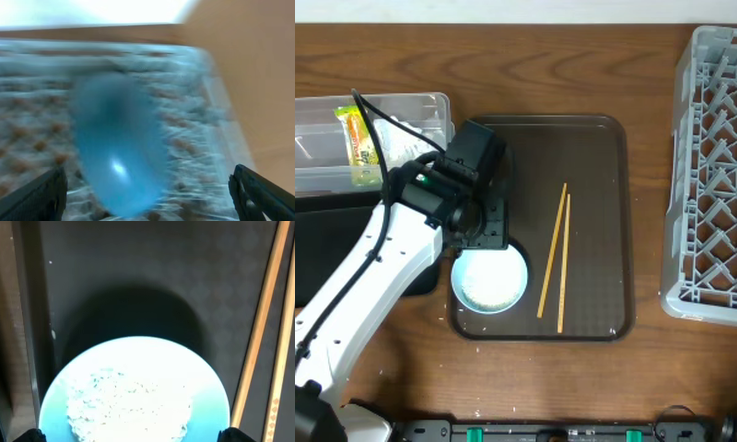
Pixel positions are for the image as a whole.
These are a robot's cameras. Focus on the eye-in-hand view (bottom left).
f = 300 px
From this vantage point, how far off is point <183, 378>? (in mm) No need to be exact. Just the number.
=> 220
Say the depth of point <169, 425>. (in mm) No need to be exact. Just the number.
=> 225
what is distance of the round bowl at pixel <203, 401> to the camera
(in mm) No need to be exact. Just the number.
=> 216
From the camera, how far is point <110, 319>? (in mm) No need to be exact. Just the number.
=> 215
